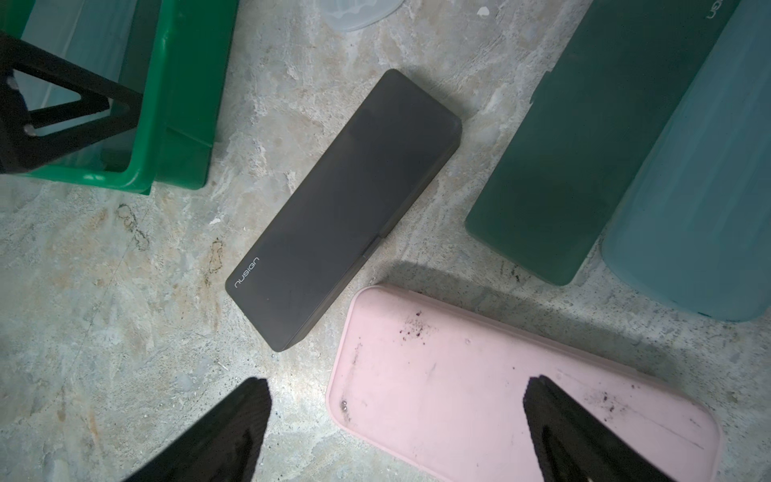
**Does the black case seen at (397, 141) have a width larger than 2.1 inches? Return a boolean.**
True

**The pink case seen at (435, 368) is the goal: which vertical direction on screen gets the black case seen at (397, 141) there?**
Down.

